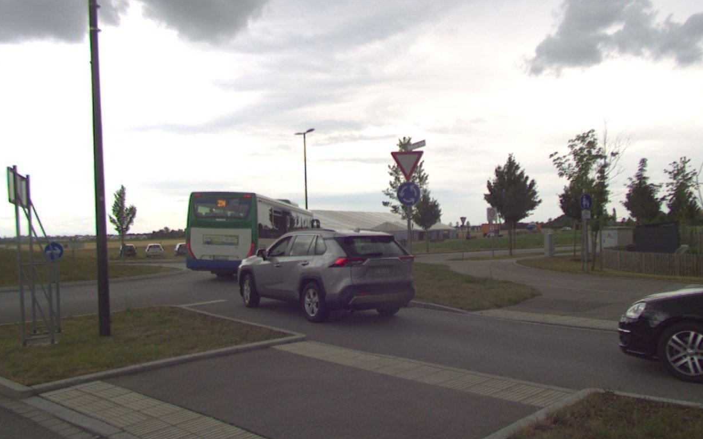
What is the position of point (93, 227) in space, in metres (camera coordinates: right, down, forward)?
(-3.80, 0.12, 8.34)

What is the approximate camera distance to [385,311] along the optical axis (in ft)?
35.2

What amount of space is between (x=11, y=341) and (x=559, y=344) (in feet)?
25.2

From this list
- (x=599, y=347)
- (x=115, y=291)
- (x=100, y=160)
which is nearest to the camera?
(x=599, y=347)

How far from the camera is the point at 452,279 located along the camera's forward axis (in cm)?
2063

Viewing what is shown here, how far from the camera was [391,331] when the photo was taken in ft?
29.5

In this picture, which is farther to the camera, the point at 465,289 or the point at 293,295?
the point at 465,289

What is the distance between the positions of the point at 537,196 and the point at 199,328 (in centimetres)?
3350

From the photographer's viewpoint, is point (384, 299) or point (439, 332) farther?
point (384, 299)

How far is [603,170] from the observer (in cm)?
2385

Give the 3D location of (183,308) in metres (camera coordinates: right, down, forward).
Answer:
(-3.36, 1.73, 11.24)

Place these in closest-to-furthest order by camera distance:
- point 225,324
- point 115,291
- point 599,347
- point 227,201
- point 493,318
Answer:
1. point 599,347
2. point 225,324
3. point 493,318
4. point 115,291
5. point 227,201

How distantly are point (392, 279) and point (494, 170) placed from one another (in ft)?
103

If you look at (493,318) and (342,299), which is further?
(493,318)

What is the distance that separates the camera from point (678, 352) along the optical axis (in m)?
6.02

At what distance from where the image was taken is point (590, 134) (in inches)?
1297

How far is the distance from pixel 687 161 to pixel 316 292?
1934 inches

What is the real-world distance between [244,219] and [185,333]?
1035 centimetres

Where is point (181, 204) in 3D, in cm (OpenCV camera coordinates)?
(-569, -47, 1901)

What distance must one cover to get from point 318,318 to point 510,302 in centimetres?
511

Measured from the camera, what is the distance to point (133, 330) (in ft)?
29.4

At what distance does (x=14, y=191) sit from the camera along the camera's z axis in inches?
298

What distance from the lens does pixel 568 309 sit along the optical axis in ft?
37.9
